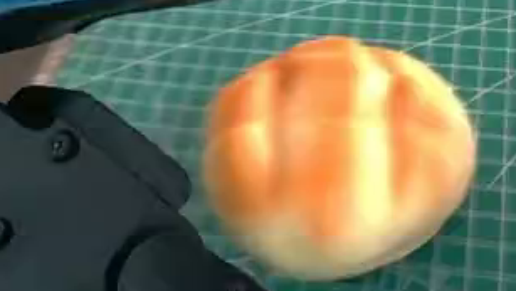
4.4 centimetres of clearance, enough for the round bun @ column 336, row 157?
nope
So how far away from us is the round bun @ column 336, row 157 in this picture, in cm? Answer in a sentence.
Looking through the camera, the round bun @ column 336, row 157 is about 17 centimetres away.
